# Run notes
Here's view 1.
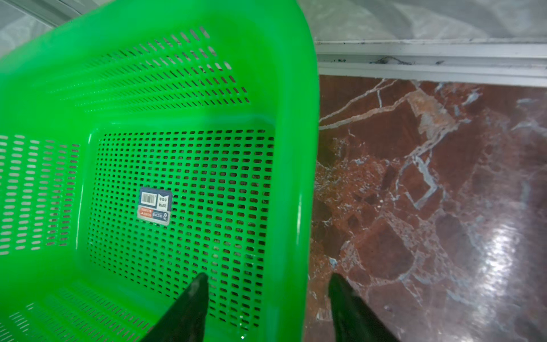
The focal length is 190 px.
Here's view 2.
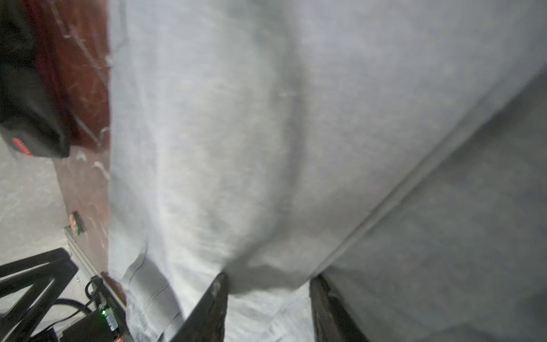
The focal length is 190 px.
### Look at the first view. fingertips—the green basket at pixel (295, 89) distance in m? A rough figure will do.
About 0.08 metres straight-line.

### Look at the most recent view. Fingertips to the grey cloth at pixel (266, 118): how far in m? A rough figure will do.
roughly 0.07 metres

